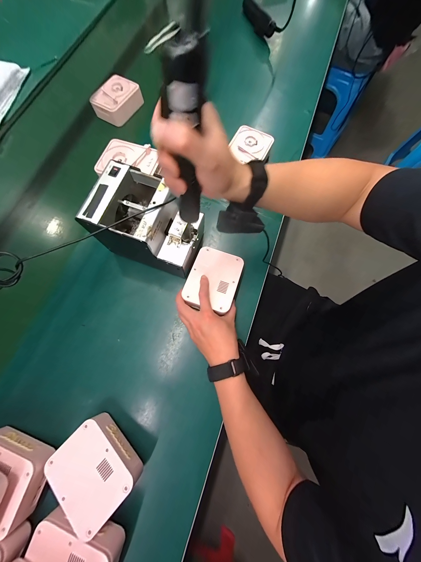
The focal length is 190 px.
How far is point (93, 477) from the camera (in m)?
0.292
